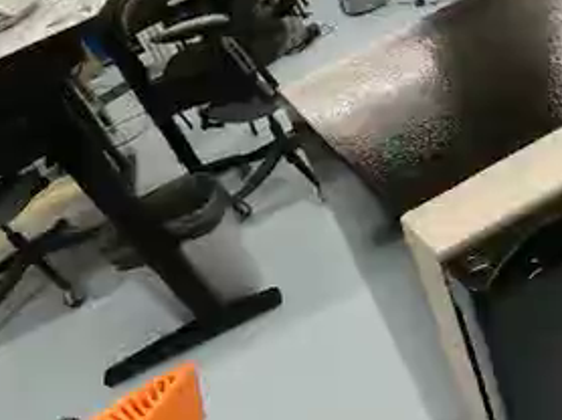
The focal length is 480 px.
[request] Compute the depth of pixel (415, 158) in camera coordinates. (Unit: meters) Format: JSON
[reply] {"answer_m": 0.351}
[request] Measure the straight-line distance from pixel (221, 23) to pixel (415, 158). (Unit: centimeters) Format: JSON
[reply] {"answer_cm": 130.5}
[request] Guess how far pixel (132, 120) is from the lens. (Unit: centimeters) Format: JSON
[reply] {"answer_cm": 360.4}
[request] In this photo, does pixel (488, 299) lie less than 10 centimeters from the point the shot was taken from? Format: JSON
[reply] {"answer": false}
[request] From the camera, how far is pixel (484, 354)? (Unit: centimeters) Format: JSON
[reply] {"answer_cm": 26.9}
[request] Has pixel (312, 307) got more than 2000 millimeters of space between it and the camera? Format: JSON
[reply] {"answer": false}
